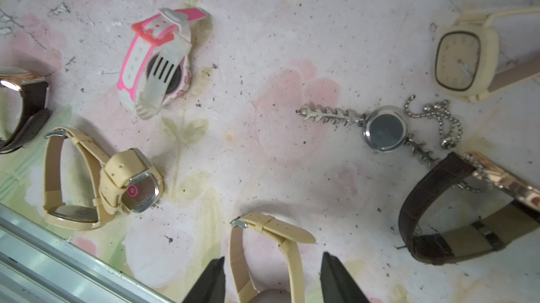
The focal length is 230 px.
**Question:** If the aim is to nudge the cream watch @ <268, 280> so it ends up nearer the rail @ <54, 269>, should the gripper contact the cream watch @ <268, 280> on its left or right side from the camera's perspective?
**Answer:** right

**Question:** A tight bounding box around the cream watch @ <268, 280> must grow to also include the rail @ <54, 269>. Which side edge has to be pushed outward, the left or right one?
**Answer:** left

